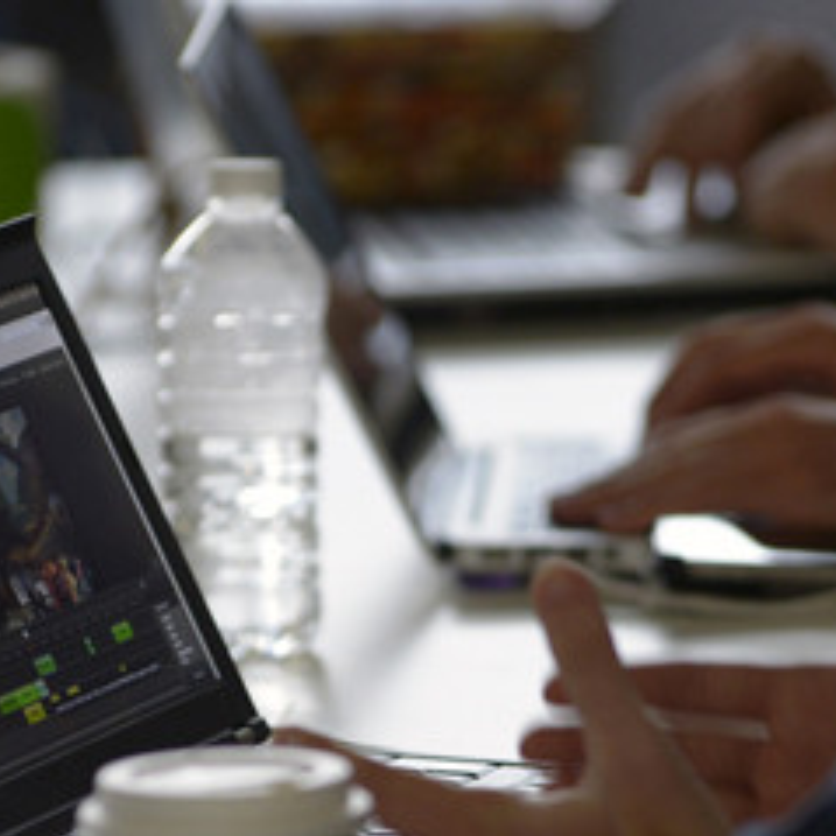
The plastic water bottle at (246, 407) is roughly 7 cm across.
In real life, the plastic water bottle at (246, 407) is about 22 cm long.
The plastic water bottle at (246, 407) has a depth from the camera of 178 cm.
